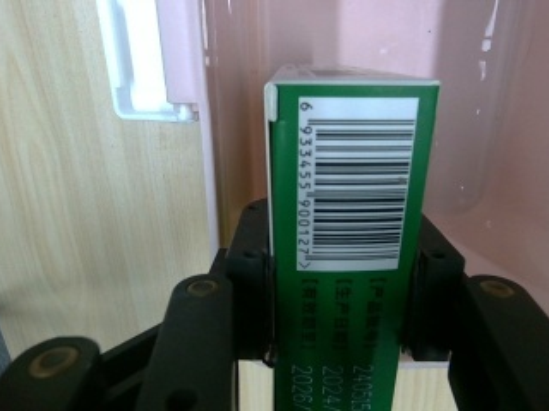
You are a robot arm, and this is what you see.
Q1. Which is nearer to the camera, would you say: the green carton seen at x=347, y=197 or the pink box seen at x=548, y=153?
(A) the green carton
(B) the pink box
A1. A

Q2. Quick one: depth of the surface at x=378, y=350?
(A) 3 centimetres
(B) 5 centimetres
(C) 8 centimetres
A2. C

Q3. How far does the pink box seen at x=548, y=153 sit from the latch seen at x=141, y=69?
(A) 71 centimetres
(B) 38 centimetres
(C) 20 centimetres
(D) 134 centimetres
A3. C

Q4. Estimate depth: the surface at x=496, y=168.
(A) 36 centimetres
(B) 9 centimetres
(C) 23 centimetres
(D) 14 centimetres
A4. C

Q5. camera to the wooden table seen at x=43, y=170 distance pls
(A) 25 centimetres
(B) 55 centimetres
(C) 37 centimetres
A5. A

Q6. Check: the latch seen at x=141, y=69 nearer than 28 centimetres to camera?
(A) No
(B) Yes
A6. B

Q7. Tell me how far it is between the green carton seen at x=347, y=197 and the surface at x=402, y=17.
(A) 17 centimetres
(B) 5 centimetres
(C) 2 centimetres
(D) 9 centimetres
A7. A

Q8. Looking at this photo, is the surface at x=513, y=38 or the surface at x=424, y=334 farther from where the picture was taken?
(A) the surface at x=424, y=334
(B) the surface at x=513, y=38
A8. B

